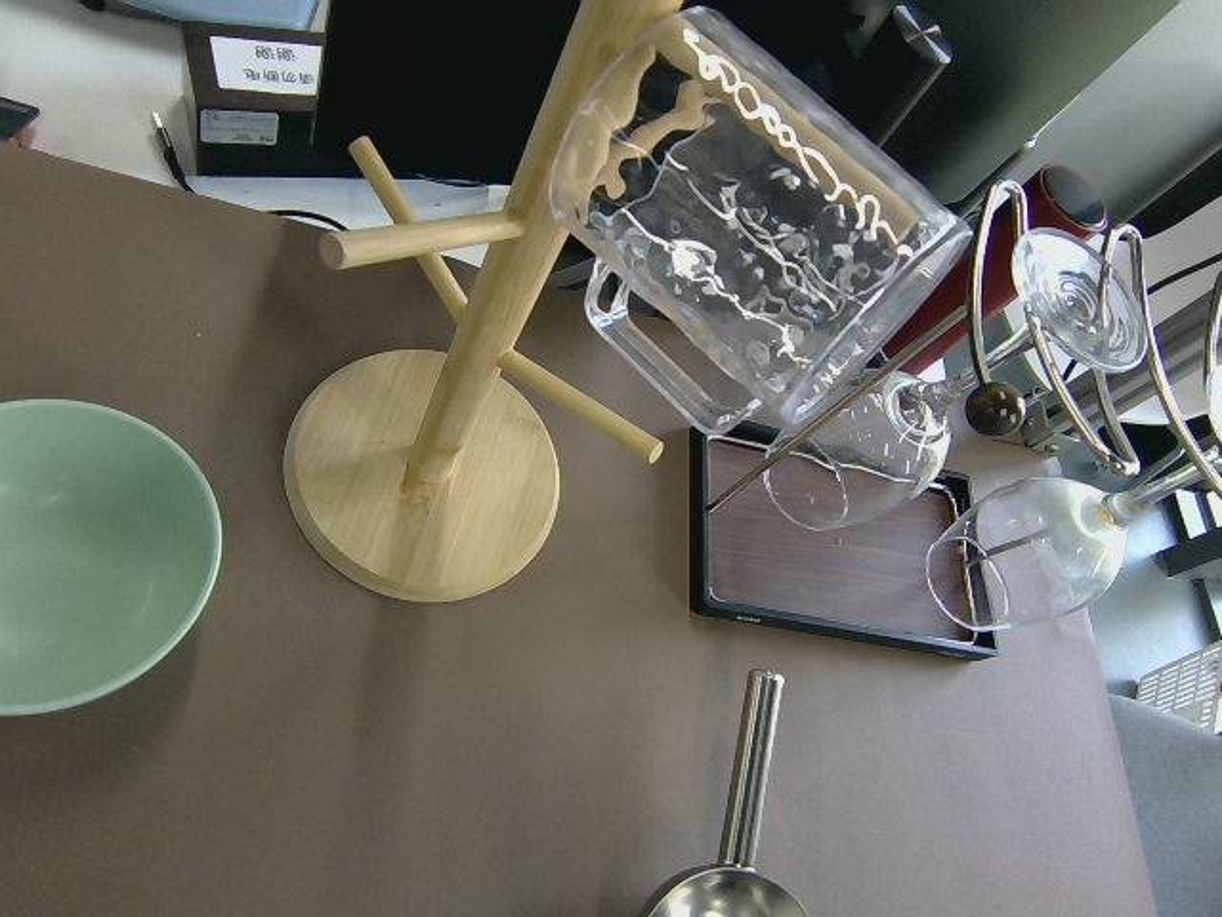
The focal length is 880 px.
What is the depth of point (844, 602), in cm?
55.4
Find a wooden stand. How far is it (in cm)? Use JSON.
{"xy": [422, 472], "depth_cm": 46.5}
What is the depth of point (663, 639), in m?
0.50
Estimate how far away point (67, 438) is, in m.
0.39
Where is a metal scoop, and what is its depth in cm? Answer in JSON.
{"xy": [722, 889], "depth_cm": 41.0}
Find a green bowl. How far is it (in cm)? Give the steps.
Pixel: (107, 511)
Endpoints: (110, 409), (110, 690)
Size in the image = 690 - 409 = 281 px
True size ≈ 12.3 cm
Distance from the camera = focal length × true size / size in the image = 880 × 12.3 / 281 = 38.5 cm
